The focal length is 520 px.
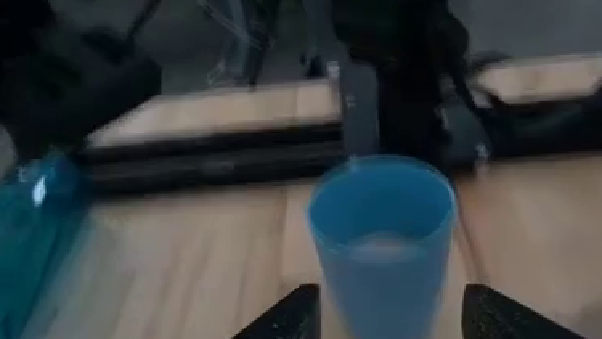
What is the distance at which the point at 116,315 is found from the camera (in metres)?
0.366

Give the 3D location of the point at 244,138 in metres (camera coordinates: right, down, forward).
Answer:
(-0.050, -0.027, 0.493)

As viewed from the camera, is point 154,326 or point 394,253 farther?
point 154,326

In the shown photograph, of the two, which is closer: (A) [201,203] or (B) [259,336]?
(B) [259,336]

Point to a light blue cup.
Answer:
(382, 251)

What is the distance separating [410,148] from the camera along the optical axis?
0.430 meters

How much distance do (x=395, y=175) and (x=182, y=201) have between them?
0.777 ft

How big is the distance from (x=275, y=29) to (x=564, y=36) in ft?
4.872

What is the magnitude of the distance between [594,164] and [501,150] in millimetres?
77

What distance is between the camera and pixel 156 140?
517 millimetres

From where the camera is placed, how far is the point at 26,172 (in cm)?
42.0

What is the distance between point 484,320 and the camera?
88mm

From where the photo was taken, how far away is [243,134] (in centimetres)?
49.7

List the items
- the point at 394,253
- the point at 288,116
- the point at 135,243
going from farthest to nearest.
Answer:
the point at 288,116 → the point at 135,243 → the point at 394,253

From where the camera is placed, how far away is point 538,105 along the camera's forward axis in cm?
45.6

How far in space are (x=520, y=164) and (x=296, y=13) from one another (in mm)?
2823

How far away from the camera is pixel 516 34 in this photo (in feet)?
7.785

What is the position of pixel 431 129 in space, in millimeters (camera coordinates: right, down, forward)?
(107, -33, 423)
